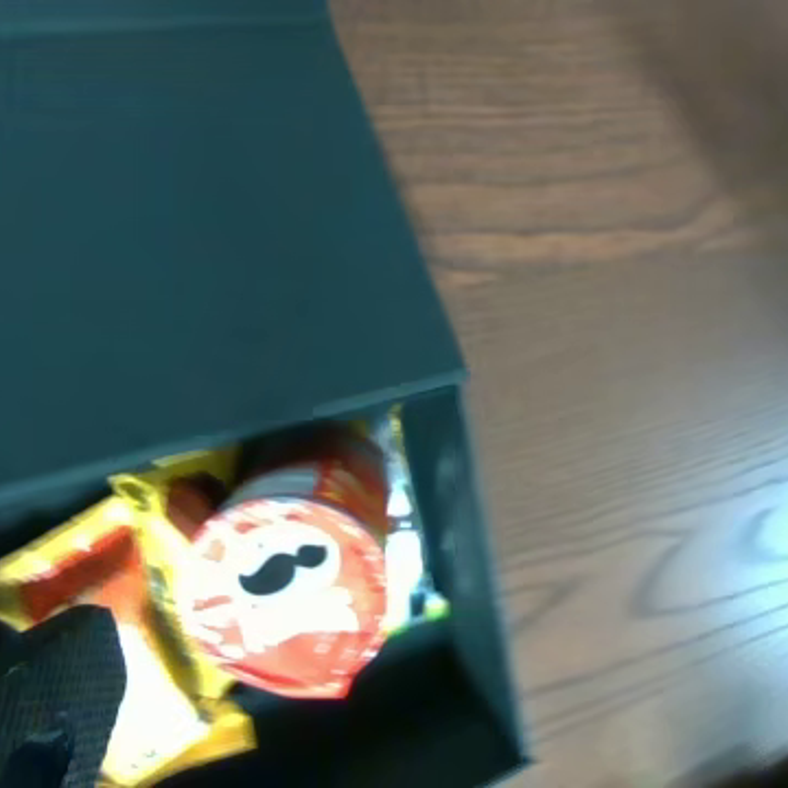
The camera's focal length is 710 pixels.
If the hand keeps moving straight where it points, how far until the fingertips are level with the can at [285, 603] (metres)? 0.111
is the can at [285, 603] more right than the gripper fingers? no
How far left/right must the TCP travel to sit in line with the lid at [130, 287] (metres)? 0.116 to the left
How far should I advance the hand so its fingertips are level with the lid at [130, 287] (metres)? 0.172
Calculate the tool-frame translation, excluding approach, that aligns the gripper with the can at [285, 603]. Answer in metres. 0.057 to the left, 0.094 down
